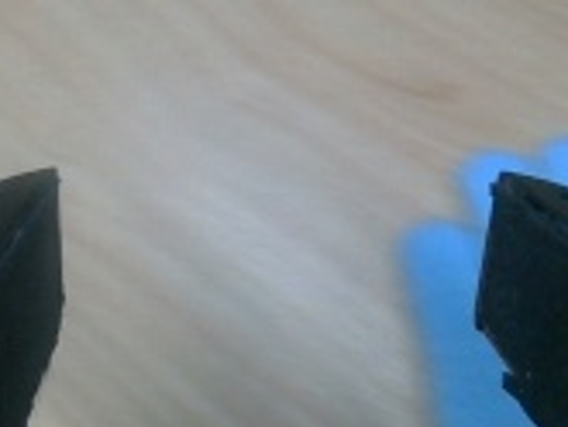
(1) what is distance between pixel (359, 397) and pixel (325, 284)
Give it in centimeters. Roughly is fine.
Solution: Straight line: 3 centimeters.
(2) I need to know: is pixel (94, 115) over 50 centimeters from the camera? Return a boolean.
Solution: false
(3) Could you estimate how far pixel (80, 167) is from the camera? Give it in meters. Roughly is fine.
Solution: 0.21 meters from the camera.
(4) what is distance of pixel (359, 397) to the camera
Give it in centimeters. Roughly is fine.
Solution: 18 centimeters from the camera.
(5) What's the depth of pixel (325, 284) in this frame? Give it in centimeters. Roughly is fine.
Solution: I'd estimate 19 centimeters.
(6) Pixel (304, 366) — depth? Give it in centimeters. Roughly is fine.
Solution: Pixel (304, 366) sits about 18 centimeters away.
